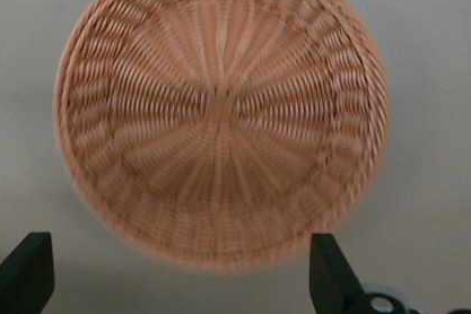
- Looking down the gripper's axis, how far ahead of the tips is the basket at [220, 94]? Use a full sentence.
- The forward distance from the fingertips along the gripper's axis to the basket at [220, 94] is 26.3 cm.
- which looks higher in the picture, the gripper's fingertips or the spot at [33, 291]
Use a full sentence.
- The gripper's fingertips are higher in the picture.
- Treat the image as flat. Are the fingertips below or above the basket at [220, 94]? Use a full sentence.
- The fingertips appear below the basket at [220, 94] in the image.
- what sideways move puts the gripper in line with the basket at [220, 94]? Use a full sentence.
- The sideways correction needed to align the end effector with the basket at [220, 94] is 1.7 cm right.
